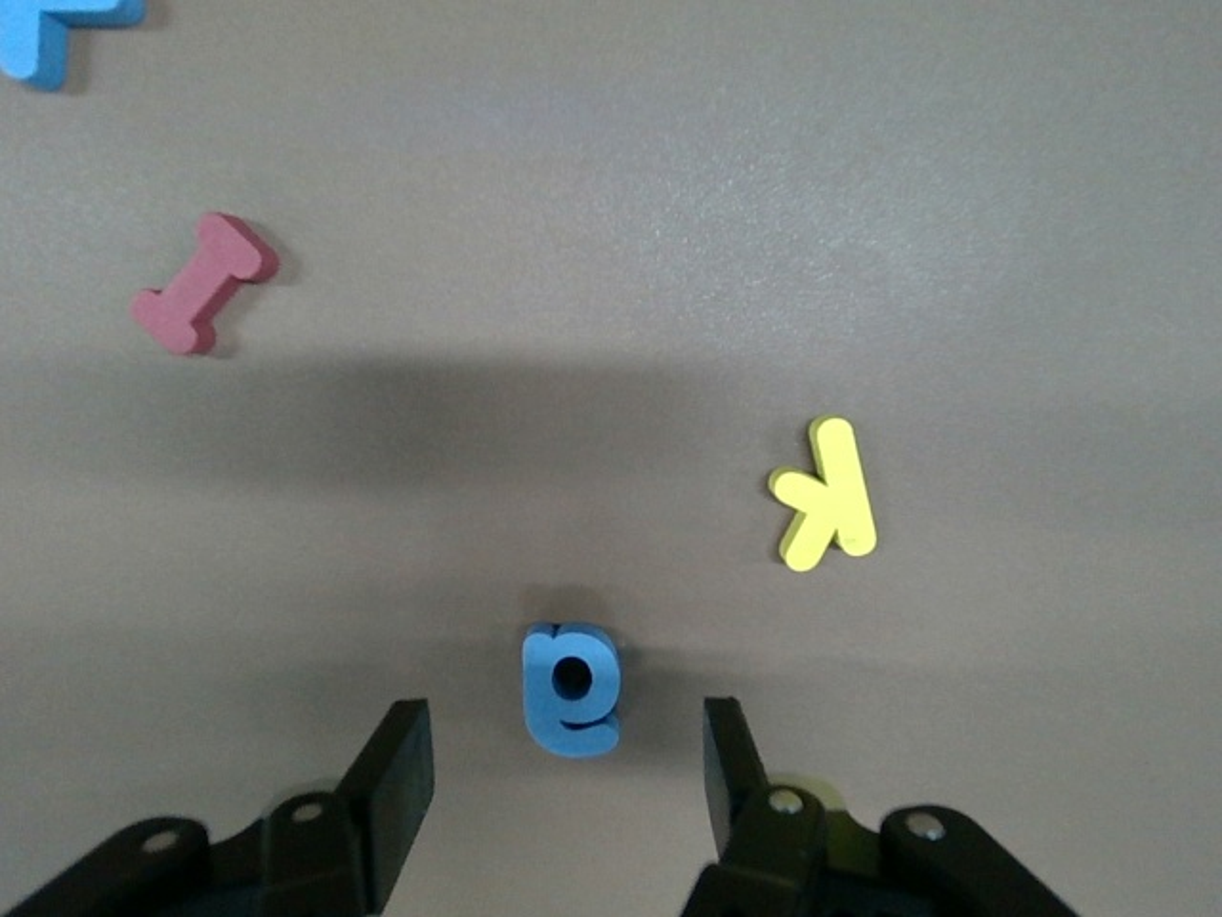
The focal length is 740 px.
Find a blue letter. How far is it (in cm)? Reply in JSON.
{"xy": [571, 688], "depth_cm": 18.5}
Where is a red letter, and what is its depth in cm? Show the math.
Position in the image: (201, 283)
Edges: (157, 339), (252, 230)
Size in pixels = √((252 − 157)² + (339 − 230)²) = 145 px
Physical size ≈ 3.3 cm
Distance from the camera = focal length × physical size ÷ size in pixels = 740 × 3.3 ÷ 145 = 16.8 cm
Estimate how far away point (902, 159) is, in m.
0.163
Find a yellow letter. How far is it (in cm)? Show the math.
Position in the image: (825, 497)
Edges: (778, 501), (865, 483)
Size in pixels = √((865 − 778)² + (501 − 483)²) = 89 px
Physical size ≈ 2.0 cm
Distance from the camera = focal length × physical size ÷ size in pixels = 740 × 2.0 ÷ 89 = 16.6 cm
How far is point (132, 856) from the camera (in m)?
0.101
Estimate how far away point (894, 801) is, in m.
0.190
